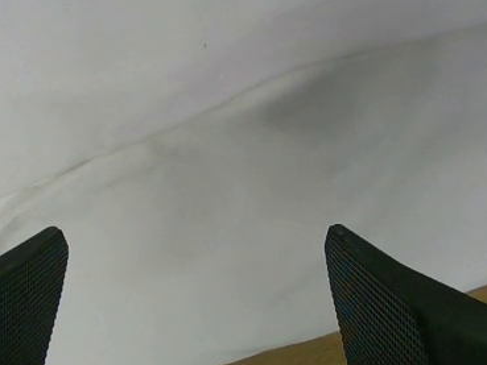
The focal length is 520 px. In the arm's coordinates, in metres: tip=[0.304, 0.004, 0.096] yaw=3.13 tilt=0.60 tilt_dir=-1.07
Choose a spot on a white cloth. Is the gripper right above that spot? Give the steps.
White cloth: pixel (222, 46)
Going straight down, the gripper lands at: (259, 150)
Offset right in the picture ≈ -0.015 m
Offset up in the picture ≈ 0.043 m
Picture right, in the arm's axes = (cos(yaw), sin(yaw)) = (cos(3.13), sin(3.13)) = (-1.000, 0.012)
Picture up, in the arm's axes = (-sin(yaw), cos(yaw)) = (-0.012, -1.000)
Move = offset right · picture right + offset up · picture up = -0.015 · (-1.000, 0.012) + 0.043 · (-0.012, -1.000) = (0.014, -0.043) m
Target = tip + move = (0.304, 0.004) + (0.014, -0.043) = (0.318, -0.039) m
Length of the move = √(0.014² + (-0.043)²) = 0.045 m
Lined up (within 0.02 m)? 0.045 ≥ 0.02, so no
